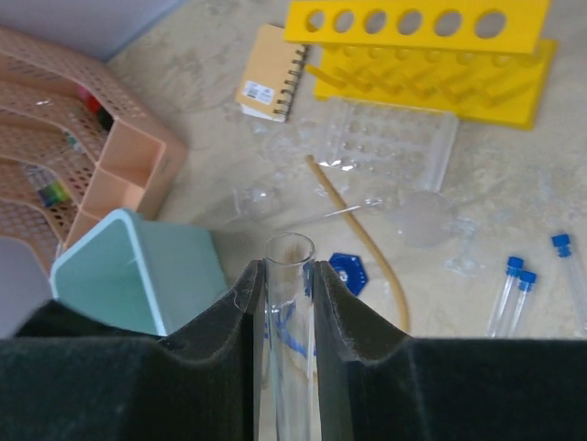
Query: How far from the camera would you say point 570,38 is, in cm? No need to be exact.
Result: 34 centimeters.
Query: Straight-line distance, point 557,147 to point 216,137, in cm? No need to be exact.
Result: 42 centimeters.
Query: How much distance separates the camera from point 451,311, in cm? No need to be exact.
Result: 40 centimeters.
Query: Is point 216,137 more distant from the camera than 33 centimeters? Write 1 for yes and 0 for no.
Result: 1
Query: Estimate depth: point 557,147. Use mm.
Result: 348 millimeters.
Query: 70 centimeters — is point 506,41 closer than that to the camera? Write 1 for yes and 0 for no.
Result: 1
